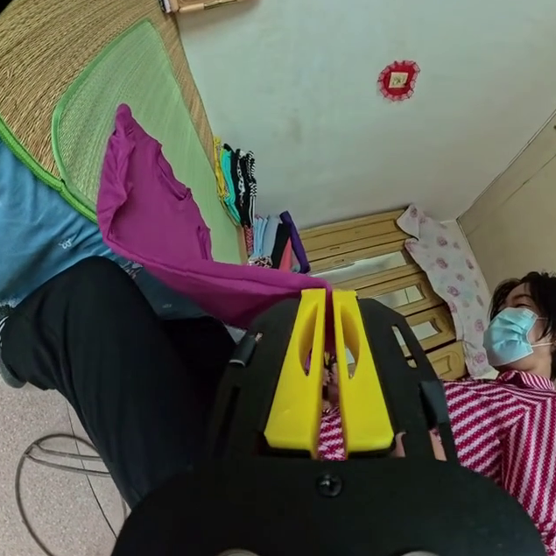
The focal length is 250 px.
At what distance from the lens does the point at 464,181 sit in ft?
8.376

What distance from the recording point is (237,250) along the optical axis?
1865mm

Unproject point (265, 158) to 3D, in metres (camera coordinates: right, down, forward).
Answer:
(-0.135, -1.014, 1.986)

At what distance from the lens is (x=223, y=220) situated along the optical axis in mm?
1620

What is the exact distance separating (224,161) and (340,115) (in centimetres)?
94.9

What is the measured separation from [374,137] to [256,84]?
1.127 m

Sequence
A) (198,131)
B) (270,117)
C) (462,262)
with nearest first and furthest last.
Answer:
(198,131)
(270,117)
(462,262)

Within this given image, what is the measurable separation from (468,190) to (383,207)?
1.426m

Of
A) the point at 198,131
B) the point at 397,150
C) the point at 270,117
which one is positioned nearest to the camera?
the point at 198,131

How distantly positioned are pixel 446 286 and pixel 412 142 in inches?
66.89

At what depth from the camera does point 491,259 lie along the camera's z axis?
9.111 ft

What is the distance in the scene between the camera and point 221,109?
4.875 ft

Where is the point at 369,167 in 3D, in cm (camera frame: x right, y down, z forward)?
(89.2, -115.3, 227.2)

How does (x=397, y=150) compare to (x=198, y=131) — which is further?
(x=397, y=150)

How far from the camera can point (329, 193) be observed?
2583mm

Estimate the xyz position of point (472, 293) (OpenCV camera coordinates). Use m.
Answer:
(2.361, 0.152, 2.382)

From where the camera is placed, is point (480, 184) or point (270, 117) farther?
point (480, 184)

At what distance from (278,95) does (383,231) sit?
2112 millimetres

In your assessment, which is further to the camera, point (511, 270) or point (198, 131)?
point (511, 270)

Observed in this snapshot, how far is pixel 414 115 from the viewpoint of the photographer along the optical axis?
165.3 centimetres

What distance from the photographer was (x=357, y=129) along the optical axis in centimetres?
180.2

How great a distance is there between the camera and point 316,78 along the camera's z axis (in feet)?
4.450

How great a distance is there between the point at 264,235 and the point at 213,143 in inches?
38.71
